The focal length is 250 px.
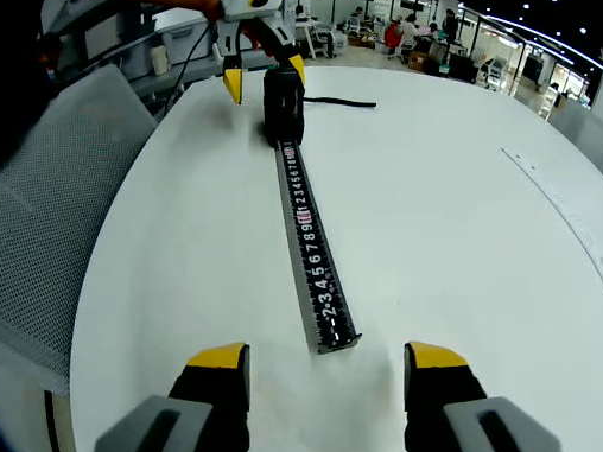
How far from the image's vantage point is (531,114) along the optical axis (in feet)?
1.766

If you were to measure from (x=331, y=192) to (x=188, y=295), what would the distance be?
0.156m

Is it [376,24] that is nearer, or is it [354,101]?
[354,101]

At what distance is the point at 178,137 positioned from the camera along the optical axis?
12.98 inches

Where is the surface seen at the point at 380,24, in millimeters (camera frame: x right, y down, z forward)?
(1574, -4471, 4017)

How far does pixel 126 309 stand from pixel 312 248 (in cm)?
15.9

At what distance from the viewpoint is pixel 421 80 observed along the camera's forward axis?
1.825ft

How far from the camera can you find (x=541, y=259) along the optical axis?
0.565 ft

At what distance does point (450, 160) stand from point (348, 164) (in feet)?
0.471

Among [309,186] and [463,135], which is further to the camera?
[463,135]

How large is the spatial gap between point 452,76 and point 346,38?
212.1cm

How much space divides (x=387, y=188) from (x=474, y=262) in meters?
0.113

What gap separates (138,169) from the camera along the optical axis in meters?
0.281

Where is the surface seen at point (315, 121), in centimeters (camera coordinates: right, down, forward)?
(1.7, -15.0, 33.9)

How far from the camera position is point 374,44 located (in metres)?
4.350

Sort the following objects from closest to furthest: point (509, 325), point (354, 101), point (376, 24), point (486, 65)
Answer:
point (509, 325)
point (354, 101)
point (486, 65)
point (376, 24)

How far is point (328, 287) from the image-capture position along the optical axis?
0.502 feet

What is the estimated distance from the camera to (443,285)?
0.548 ft

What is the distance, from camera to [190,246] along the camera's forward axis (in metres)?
0.199

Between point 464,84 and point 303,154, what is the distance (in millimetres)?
730

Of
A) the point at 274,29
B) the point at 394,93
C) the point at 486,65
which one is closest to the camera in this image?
the point at 274,29

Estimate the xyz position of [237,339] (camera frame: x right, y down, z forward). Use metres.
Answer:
(-0.043, 0.073, 0.148)

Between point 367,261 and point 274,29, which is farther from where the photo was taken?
point 274,29
